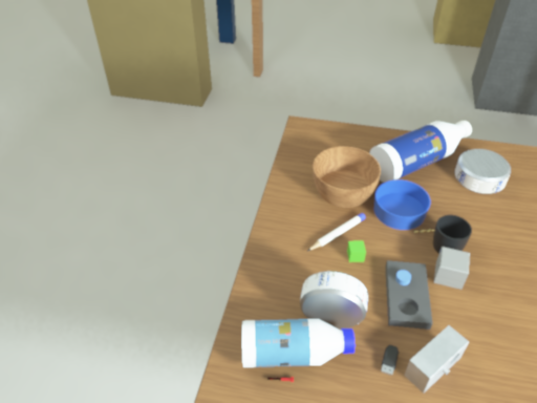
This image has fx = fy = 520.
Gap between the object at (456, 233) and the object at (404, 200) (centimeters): 2.8
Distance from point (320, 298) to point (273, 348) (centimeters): 8.5
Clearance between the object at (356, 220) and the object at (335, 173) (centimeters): 1.9
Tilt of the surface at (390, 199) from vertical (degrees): 89
